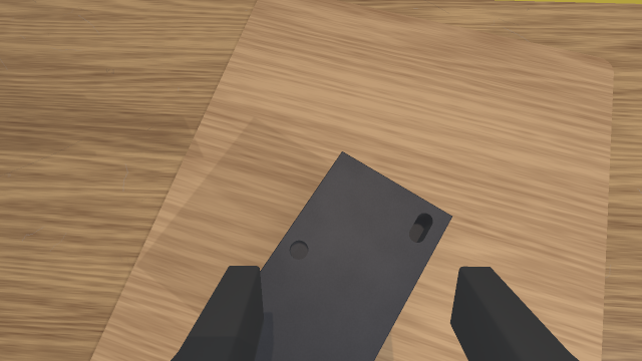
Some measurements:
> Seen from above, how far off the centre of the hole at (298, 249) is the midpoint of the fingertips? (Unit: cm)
3.2 cm
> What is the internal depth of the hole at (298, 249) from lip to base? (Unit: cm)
0.4 cm
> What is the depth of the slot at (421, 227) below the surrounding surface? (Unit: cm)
1.5 cm
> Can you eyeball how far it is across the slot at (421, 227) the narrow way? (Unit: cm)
0.9 cm
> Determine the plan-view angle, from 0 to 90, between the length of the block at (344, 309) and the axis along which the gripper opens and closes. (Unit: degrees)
57°
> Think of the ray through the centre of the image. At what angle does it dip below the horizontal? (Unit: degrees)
72°
